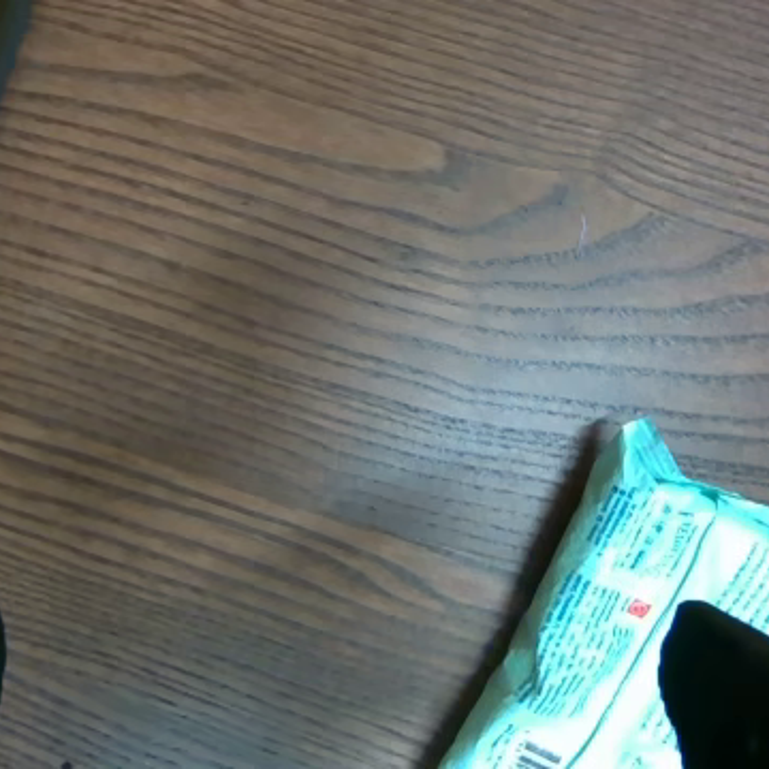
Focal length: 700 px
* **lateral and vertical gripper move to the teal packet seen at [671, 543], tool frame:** 3.6in to the right, 1.8in down
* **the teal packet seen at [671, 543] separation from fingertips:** 5.0in
